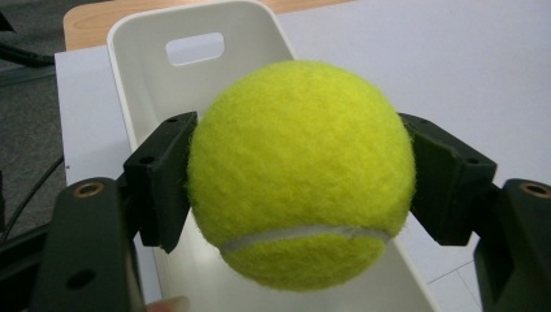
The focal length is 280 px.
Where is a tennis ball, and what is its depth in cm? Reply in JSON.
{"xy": [300, 168], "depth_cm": 5.2}
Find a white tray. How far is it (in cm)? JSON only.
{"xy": [165, 89], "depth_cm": 21.5}
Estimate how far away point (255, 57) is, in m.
0.207
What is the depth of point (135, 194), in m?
0.072
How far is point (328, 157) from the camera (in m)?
0.052
